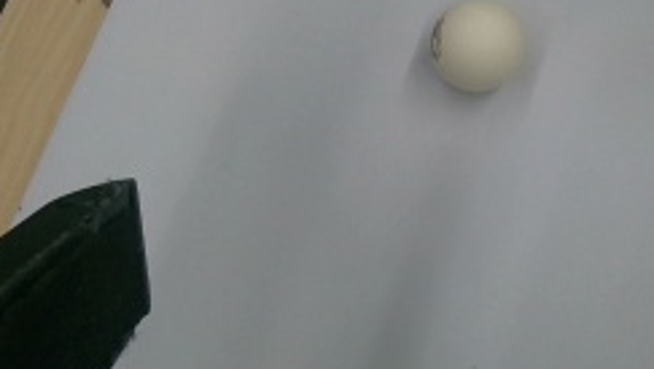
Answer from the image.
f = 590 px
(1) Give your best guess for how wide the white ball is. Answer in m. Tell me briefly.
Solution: About 0.038 m.
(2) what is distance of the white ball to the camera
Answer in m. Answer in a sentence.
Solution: It's about 0.239 m away.
